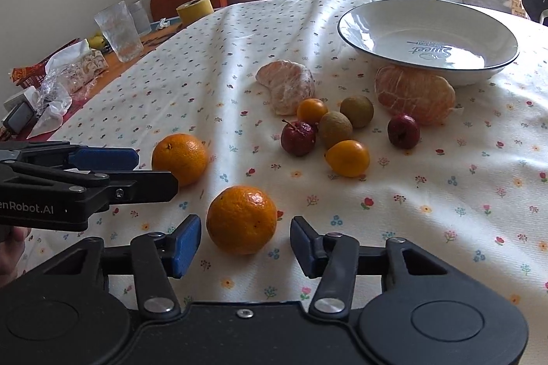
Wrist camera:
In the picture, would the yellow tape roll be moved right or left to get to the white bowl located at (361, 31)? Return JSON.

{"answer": "right"}

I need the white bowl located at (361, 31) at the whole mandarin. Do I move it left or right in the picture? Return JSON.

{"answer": "left"}

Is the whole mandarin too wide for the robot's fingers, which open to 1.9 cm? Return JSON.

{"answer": true}

